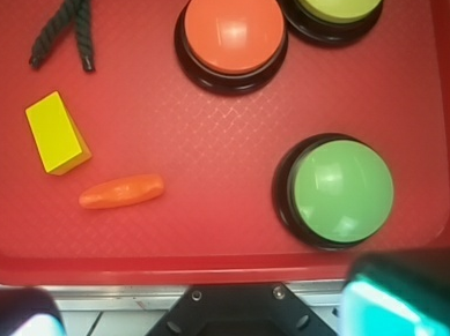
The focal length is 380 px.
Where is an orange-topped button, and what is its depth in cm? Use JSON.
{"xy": [233, 30], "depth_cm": 26.5}
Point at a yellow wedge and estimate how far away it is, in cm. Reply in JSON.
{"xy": [57, 133], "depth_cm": 27.8}
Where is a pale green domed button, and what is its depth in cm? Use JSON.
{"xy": [340, 191], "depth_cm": 25.3}
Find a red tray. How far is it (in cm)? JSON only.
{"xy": [204, 251], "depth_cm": 28.6}
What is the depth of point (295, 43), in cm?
30.1
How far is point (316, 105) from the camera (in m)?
0.298
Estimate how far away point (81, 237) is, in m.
0.285
